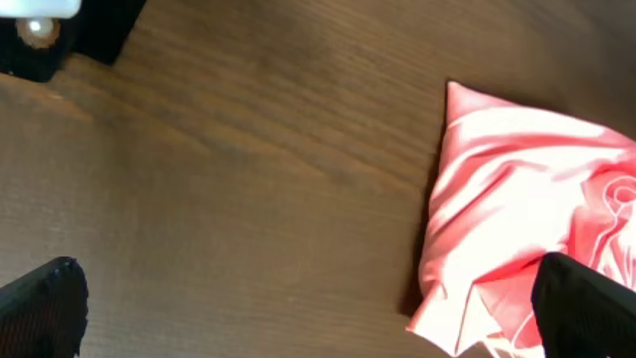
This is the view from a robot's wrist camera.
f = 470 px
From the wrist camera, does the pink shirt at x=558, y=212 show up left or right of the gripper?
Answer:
right
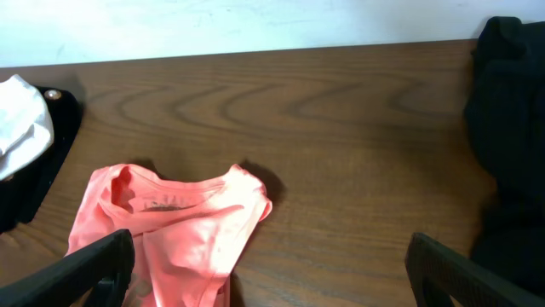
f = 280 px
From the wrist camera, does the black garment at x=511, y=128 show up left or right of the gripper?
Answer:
right
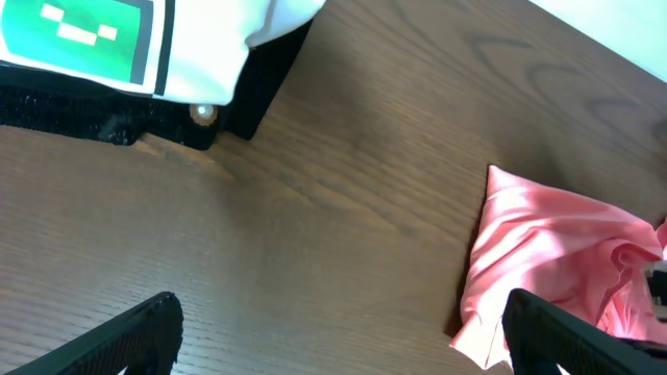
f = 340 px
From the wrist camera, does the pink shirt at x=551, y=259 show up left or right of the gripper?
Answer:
right
